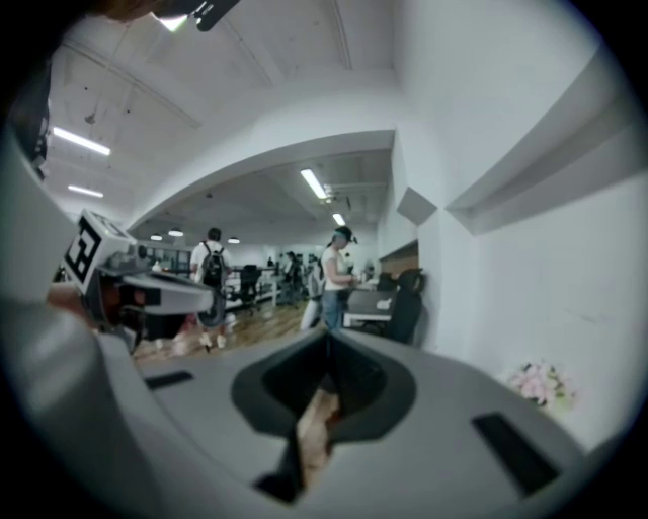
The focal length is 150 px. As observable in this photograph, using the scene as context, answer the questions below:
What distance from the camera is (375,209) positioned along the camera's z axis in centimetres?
491.0

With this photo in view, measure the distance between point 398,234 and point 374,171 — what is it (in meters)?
1.644

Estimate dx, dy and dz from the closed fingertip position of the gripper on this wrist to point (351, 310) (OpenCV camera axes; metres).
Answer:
(0.232, 0.518, 1.360)

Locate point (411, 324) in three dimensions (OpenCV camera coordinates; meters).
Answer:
(0.441, 0.382, 0.717)

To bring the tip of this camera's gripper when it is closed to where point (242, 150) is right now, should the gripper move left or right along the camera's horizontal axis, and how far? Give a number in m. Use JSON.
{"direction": "left", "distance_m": 0.831}

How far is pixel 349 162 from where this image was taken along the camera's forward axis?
2669mm

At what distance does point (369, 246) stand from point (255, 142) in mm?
5734

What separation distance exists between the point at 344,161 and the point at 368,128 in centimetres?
196.4

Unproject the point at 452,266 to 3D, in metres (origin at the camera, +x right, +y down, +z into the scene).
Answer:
(0.620, 0.062, 0.647)

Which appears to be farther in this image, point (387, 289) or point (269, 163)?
point (387, 289)

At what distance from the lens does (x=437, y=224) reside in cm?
71.1

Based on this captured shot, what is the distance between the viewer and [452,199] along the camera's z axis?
0.583 metres

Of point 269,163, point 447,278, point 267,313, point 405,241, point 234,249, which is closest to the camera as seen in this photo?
point 447,278

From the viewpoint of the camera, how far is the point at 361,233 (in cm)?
641.2

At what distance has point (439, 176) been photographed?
669 millimetres

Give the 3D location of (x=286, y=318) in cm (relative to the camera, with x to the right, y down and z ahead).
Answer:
(-94.7, 141.4, 309.9)

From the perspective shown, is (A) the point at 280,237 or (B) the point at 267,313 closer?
(B) the point at 267,313

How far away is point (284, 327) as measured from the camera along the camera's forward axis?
102.31 inches

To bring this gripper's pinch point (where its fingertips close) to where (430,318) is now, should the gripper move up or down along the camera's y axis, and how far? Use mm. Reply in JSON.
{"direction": "down", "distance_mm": 330}

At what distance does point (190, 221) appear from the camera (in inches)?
193.28

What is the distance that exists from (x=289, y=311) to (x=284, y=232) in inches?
120.23

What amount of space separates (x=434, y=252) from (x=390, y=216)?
86.53 inches

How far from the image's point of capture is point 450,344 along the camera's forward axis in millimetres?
611

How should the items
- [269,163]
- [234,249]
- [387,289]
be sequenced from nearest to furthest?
[269,163], [387,289], [234,249]

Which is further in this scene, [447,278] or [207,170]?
[207,170]

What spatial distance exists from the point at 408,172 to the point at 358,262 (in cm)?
573.0

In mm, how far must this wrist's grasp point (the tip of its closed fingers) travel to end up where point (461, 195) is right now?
765
